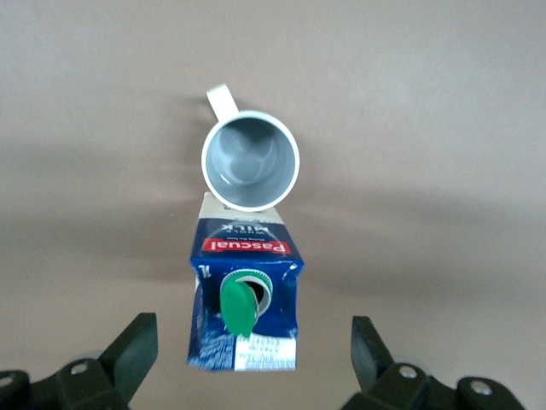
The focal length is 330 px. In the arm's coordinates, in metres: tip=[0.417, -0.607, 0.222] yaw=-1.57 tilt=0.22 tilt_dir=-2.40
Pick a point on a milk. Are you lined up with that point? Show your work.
Milk: pixel (246, 299)
Going straight down, the gripper lands at: (252, 317)
Gap right in the image ≈ -0.003 m
Gap up in the image ≈ 0.009 m
Image right, in the arm's axes = (cos(yaw), sin(yaw)) = (cos(-1.57), sin(-1.57)) = (0.001, -1.000)
Image up, in the arm's axes = (-sin(yaw), cos(yaw)) = (1.000, 0.001)
Move = gap right · image right + gap up · image up = -0.003 · (0.001, -1.000) + 0.009 · (1.000, 0.001) = (0.009, 0.003) m
Goal = tip + move = (0.417, -0.607) + (0.009, 0.003) = (0.426, -0.604) m
Length of the move = √(0.009² + 0.003²) = 0.009 m
Lined up (within 0.02 m)? 0.009 < 0.02, so yes
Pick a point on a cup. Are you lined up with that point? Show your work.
Cup: pixel (250, 161)
Going straight down, the gripper lands at: (252, 317)
Gap right in the image ≈ 0.017 m
Gap up in the image ≈ 0.062 m
Image right, in the arm's axes = (cos(yaw), sin(yaw)) = (cos(-1.57), sin(-1.57)) = (0.001, -1.000)
Image up, in the arm's axes = (-sin(yaw), cos(yaw)) = (1.000, 0.001)
Move = gap right · image right + gap up · image up = 0.017 · (0.001, -1.000) + 0.062 · (1.000, 0.001) = (0.062, -0.017) m
Goal = tip + move = (0.417, -0.607) + (0.062, -0.017) = (0.479, -0.624) m
Length of the move = √(0.062² + (-0.017)²) = 0.064 m
Lined up (within 0.02 m)? 0.064 ≥ 0.02, so no
